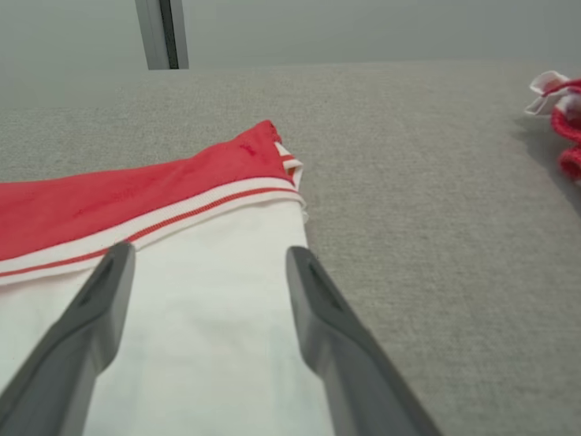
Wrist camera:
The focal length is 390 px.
Query: Does point (68, 48) sit beyond the 100 centimetres mark from the camera?
A) No B) Yes
Result: A)
Query: What's the camera depth reading for point (12, 301)?
A) 23.2 centimetres B) 12.9 centimetres
Result: B)
Query: Which is farther from the spot the photo was taken from, point (135, 59) or point (508, 326)?
A) point (135, 59) B) point (508, 326)
Result: A)
Query: Tell me whether point (130, 35) is closer to the camera than point (567, 160).
A) Yes B) No
Result: B)
Query: Tell me the distance from the camera to point (326, 159).
A) 35.9 centimetres B) 56.2 centimetres C) 23.0 centimetres D) 87.7 centimetres
Result: C)
